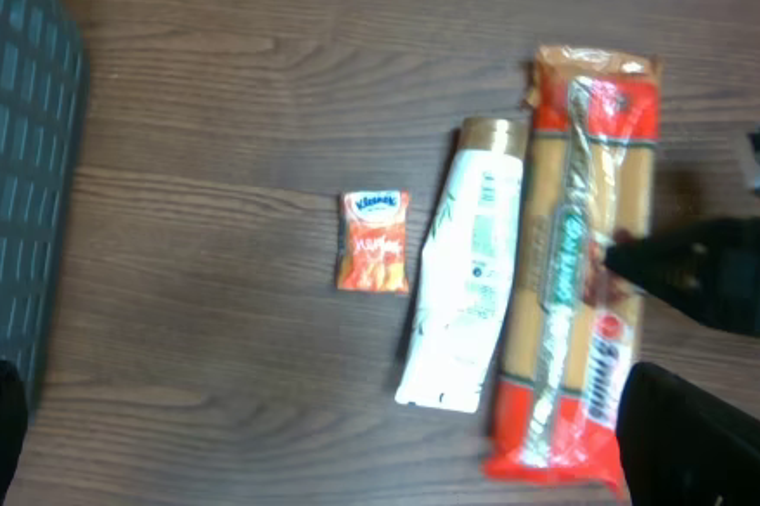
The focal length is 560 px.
From the end effector fingertips to the gold cap at pixel (490, 134) it is 347 millimeters.
